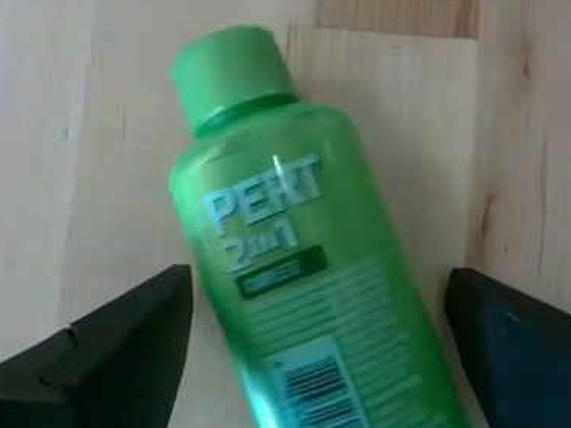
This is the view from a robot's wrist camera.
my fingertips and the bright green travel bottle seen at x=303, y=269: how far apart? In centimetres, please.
Close to 3.3 centimetres.

